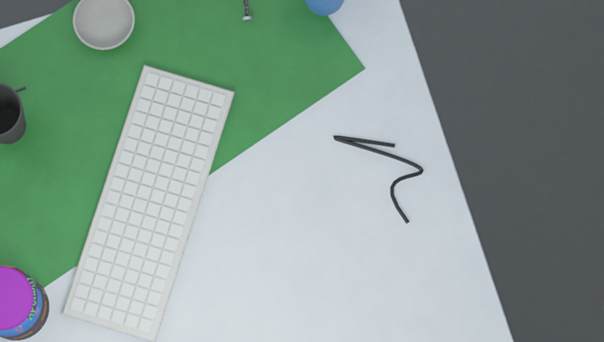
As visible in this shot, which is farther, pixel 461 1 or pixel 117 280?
pixel 461 1

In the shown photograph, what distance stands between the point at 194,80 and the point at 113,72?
0.114 metres

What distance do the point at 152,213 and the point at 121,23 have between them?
272mm

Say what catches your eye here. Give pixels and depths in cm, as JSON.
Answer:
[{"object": "keyboard", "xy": [148, 204], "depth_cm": 221.9}]

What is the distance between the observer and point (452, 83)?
314.5 cm

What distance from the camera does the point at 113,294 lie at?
2.194 metres

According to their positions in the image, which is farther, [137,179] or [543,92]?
[543,92]

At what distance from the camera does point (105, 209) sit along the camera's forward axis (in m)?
2.214

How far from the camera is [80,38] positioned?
7.385 feet

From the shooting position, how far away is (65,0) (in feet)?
10.399

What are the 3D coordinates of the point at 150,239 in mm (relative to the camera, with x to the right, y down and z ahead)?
(-204, 92, 2211)

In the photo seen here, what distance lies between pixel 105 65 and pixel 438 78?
102.9 cm

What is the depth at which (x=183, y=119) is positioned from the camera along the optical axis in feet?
7.342

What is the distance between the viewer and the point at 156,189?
2.220m

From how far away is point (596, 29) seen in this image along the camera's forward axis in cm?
316.6

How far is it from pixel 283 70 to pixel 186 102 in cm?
14.3

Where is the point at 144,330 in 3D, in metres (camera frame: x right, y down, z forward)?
(-0.209, 0.212, 2.185)
